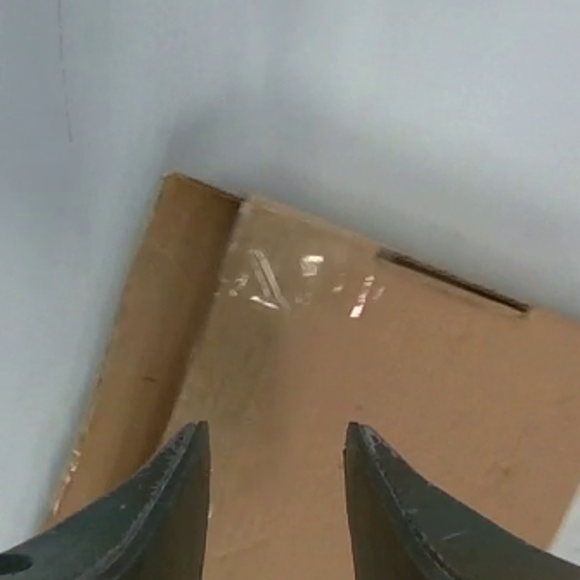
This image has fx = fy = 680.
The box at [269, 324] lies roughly 7cm from the fingertips.
